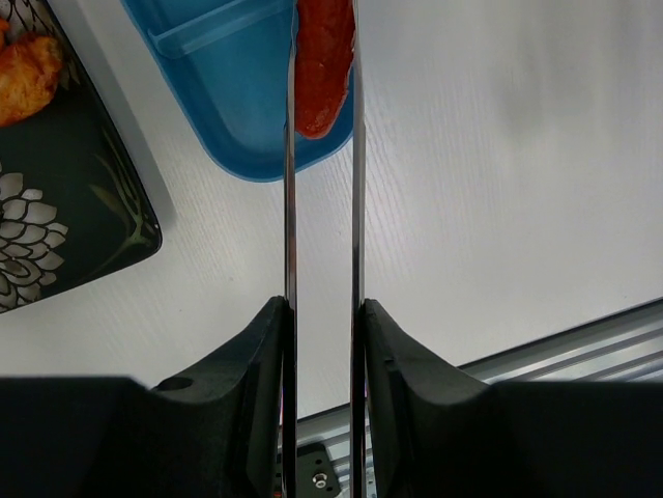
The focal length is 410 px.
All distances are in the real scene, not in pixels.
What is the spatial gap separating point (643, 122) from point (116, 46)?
38.9 cm

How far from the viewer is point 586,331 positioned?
39.0 centimetres

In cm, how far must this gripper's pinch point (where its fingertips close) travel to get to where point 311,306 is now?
18.8

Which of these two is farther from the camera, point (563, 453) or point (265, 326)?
point (265, 326)

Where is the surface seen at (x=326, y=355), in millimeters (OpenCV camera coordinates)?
(-6, 90, 355)

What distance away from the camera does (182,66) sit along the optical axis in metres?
0.249

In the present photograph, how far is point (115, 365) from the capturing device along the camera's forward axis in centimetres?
32.8

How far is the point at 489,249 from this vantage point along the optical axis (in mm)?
340

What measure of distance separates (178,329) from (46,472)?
31.6cm

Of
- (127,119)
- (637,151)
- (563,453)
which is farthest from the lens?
(637,151)

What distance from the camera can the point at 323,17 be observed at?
15.1 centimetres

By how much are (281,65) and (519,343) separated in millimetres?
322

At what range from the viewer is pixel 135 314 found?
12.39 inches

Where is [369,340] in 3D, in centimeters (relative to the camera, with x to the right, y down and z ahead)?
(0.9, 2.1, 9.9)

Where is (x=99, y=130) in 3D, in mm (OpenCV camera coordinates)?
(-144, -75, 247)

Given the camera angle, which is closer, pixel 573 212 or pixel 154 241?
pixel 154 241

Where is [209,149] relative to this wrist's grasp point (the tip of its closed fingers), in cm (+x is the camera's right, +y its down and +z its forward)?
(-7.3, -8.2, 9.6)

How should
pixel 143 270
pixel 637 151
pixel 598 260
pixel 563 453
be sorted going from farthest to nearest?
pixel 598 260
pixel 637 151
pixel 143 270
pixel 563 453

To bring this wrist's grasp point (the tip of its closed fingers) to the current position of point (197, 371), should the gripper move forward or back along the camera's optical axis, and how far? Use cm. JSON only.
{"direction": "back", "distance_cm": 7.1}

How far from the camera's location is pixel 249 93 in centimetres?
26.5

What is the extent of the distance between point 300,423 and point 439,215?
0.230 m

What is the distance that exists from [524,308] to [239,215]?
0.266 meters

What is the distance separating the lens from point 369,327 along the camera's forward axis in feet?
0.363

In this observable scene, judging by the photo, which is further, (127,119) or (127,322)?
(127,322)

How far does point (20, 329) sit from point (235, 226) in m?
0.184

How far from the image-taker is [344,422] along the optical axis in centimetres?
38.5

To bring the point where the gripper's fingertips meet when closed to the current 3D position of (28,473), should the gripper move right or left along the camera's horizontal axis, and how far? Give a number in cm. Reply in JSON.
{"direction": "left", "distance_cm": 2.0}
